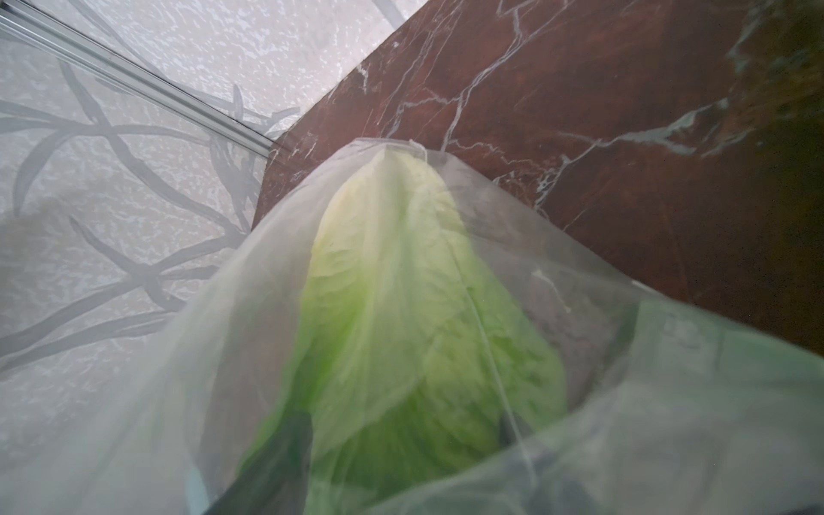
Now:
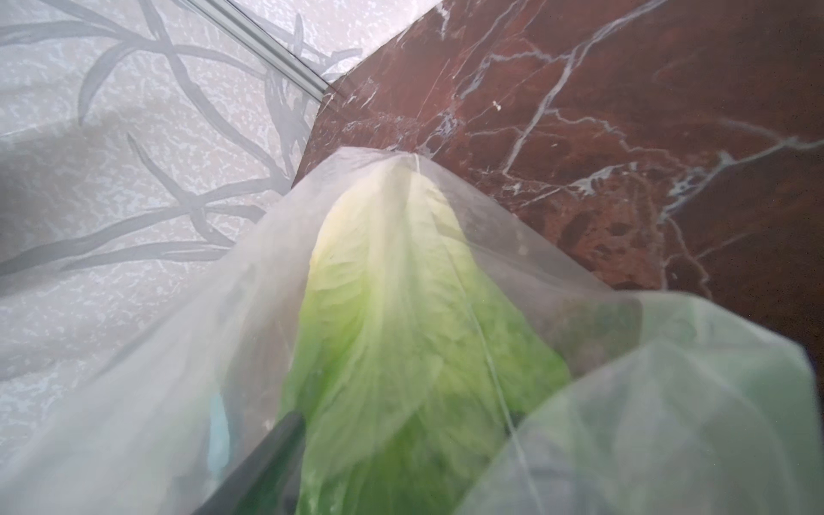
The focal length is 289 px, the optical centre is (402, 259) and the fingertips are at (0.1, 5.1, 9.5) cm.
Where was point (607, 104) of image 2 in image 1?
[488, 131]
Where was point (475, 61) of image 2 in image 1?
[392, 109]
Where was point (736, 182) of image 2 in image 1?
[573, 175]
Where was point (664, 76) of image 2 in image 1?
[520, 107]
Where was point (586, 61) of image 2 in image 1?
[470, 101]
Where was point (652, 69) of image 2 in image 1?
[513, 102]
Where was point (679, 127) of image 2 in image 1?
[535, 141]
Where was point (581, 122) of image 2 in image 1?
[474, 147]
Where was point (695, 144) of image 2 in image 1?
[547, 152]
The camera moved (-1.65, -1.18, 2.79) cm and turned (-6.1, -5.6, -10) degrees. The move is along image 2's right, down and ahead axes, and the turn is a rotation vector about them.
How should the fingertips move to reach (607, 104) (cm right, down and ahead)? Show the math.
Match in image 1: (488, 131)
Lens distortion: small
Corrected for the turn = (488, 131) rotated by (6.1, 5.6, 10) degrees = (551, 108)
Shift in x = 551 - 607 = -56 px
Pixels from centre = 551 - 402 = 149 px
Depth = (focal length × move right - pixels from centre × move ahead) / shift = (289 × (-1.65) - 149 × 2.79) / (-56) = (-476.85 - 415.71) / (-56) = -892.56 / (-56) = 15.9 cm
Right of the camera ≈ 11.3 cm
Down from the camera ≈ -8.0 cm
Offset = (right, down, depth) - fingertips = (11.3, -8.0, 15.9) - (0.1, 5.1, 9.5) = (11.2, -13.1, 6.4) cm
Between the fingers? no
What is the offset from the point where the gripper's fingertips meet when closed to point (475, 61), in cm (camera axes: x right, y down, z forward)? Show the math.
Match in image 1: (392, 109)
Lens distortion: small
Corrected for the turn = (392, 109) rotated by (6.1, 5.6, 10) degrees = (451, 70)
Shift in x = 451 - 475 = -24 px
Pixels from centre = 451 - 402 = 49 px
Depth = (focal length × move right - pixels from centre × move ahead) / shift = (289 × (-1.65) - 49 × 2.79) / (-24) = (-476.85 - 136.71) / (-24) = -613.56 / (-24) = 25.6 cm
Right of the camera ≈ 6.4 cm
Down from the camera ≈ -16.4 cm
Offset = (right, down, depth) - fingertips = (6.4, -16.4, 25.6) - (0.1, 5.1, 9.5) = (6.3, -21.5, 16.1) cm
Between the fingers? no
